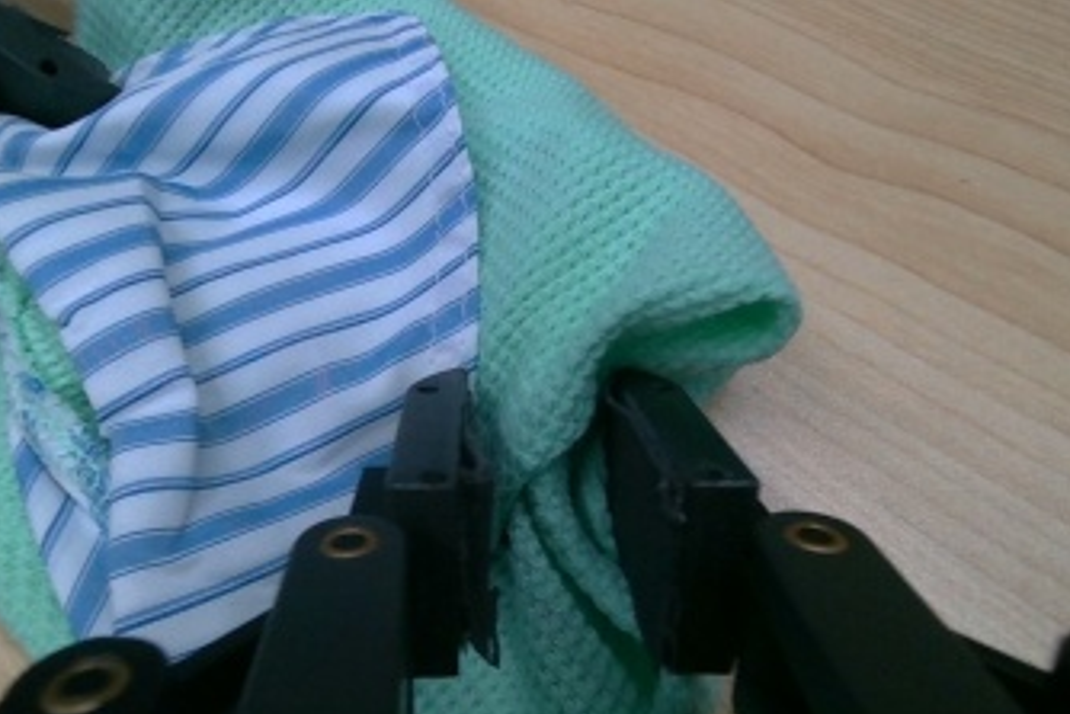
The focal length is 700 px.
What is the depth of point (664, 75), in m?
0.15
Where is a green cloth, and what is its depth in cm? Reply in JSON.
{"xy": [632, 280], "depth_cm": 8.4}
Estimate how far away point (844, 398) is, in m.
0.12
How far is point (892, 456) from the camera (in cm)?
11.1
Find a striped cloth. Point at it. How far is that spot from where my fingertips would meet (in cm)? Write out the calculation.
Where the fingertips would meet: pixel (534, 421), depth ≈ 11.2 cm
Striped cloth: pixel (222, 228), depth ≈ 10.7 cm
Ahead = object depth - fingertip depth = 10.7 - 11.2 = -0.5 cm
Right of the fingertips ≈ -4.8 cm
Down from the fingertips ≈ -3.0 cm
Distance = sqrt(ahead^2 + right^2 + down^2) = sqrt((-0.5)^2 + (-4.8)^2 + (-3.0)^2) = 5.7 cm
